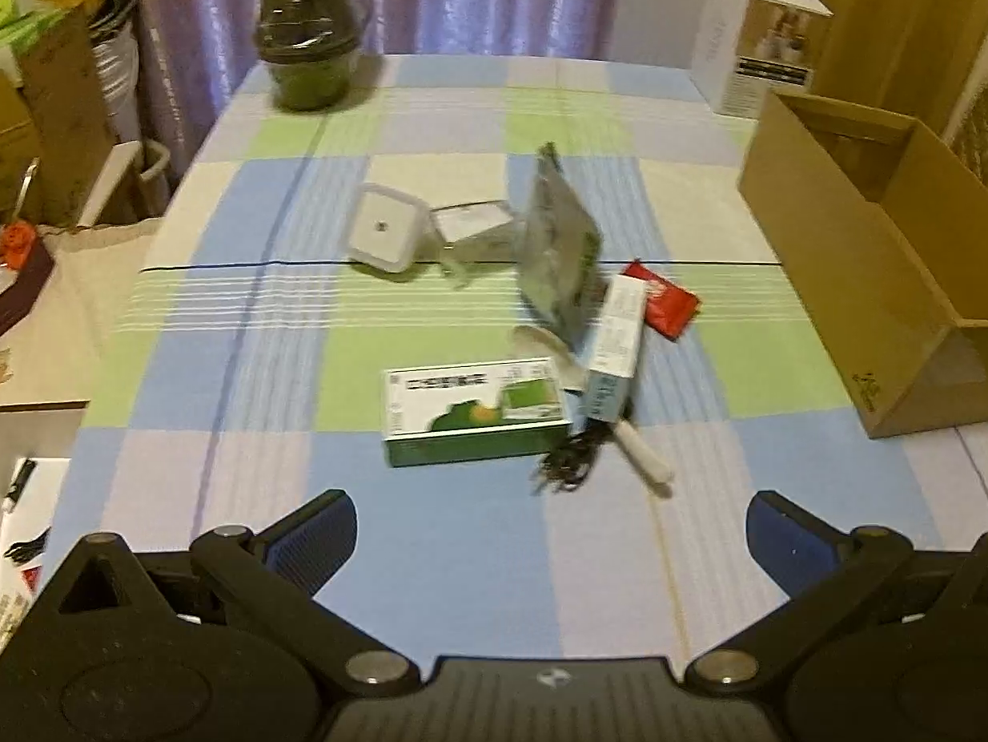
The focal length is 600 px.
Were the white carton near (761, 34) and the green-and-white box near (485, 409) placed side by side, the wider one would be the white carton.
Relative to the green-and-white box near (485, 409), the white carton near (761, 34) is on the right in the image.
In image terms, the vertical direction the white carton near (761, 34) must move to reach the green-and-white box near (485, 409) is down.
In distance from the camera, the green-and-white box near (485, 409) compared with the white carton near (761, 34) is closer.
